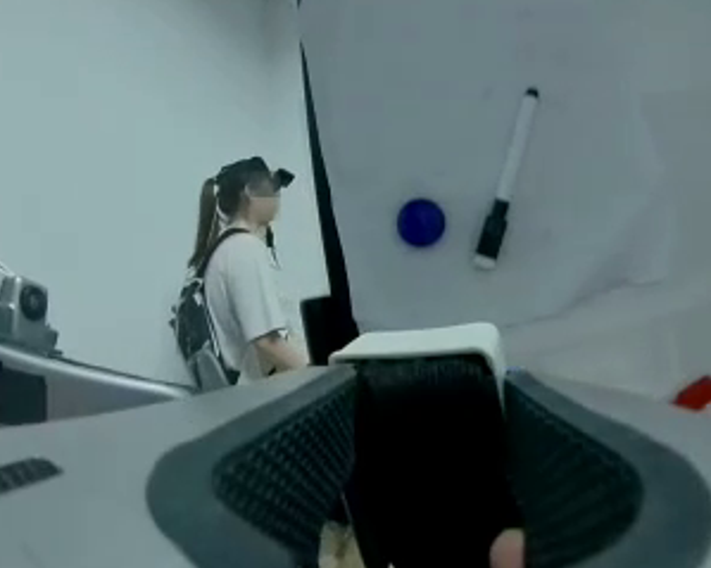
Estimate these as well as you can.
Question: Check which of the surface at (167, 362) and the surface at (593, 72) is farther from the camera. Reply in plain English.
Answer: Of the surface at (167, 362) and the surface at (593, 72), the one with the larger depth is the surface at (167, 362).

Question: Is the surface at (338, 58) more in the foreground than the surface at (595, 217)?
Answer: no

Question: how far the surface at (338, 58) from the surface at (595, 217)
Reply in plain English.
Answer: The vector from the surface at (338, 58) to the surface at (595, 217) has a length of 0.206 meters.

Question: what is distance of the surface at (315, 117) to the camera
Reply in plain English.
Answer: The camera depth at the surface at (315, 117) is 0.234 meters.

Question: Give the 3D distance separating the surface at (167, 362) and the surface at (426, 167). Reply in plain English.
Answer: The real-world distance between the surface at (167, 362) and the surface at (426, 167) is approximately 1.774 meters.

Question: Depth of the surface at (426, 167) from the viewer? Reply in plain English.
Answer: The distance from the camera to the surface at (426, 167) is 0.214 meters.

